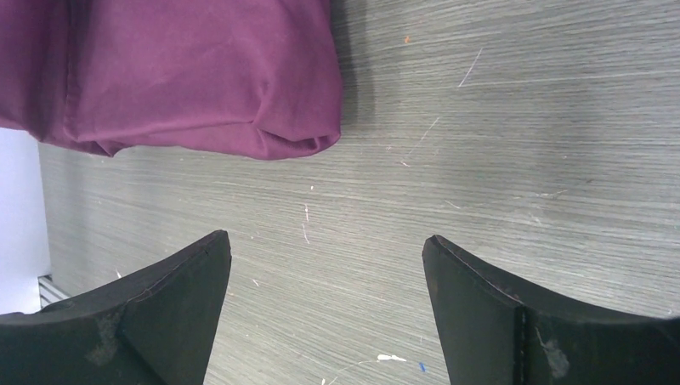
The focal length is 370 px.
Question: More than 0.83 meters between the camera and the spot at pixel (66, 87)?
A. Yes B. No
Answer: B. No

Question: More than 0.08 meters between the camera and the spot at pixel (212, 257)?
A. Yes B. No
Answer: A. Yes

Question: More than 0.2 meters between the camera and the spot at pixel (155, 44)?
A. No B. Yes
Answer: B. Yes

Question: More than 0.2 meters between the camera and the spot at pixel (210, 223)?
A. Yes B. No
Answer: A. Yes

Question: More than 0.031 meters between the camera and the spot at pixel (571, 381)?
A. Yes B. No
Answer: A. Yes

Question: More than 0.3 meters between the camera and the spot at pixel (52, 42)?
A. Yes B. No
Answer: A. Yes

